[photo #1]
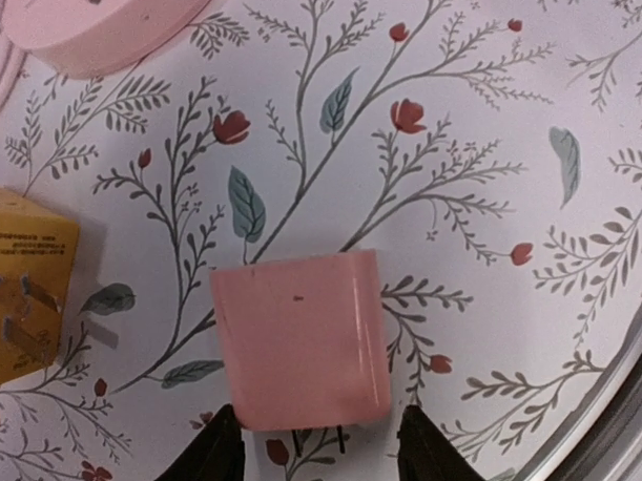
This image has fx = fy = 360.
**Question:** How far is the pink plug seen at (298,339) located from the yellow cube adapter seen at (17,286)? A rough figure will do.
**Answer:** Approximately 9cm.

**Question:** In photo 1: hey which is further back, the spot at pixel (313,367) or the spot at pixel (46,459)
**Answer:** The spot at pixel (46,459).

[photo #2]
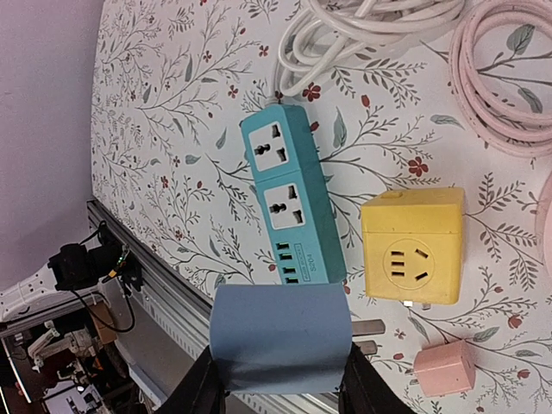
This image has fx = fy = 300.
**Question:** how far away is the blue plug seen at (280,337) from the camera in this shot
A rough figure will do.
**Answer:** Approximately 8cm.

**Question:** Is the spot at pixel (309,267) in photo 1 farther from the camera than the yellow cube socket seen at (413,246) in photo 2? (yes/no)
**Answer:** No.

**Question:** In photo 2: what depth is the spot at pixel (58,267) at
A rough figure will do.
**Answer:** Approximately 44cm.

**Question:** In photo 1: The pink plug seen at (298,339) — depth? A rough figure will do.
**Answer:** Approximately 8cm.

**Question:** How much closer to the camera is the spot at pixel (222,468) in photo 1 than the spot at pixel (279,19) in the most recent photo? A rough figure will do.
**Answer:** 16cm.

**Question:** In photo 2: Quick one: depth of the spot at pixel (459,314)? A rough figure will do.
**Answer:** Approximately 19cm.

